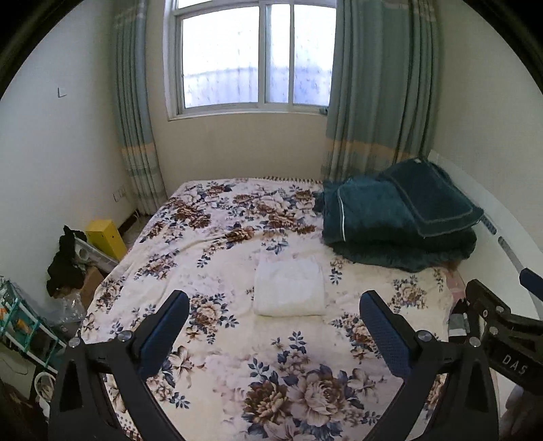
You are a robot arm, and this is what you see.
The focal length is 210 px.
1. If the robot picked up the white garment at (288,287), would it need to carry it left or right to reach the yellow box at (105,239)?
Left
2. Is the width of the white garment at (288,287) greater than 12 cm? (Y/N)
Y
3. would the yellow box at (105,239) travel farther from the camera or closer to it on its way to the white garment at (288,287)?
Closer
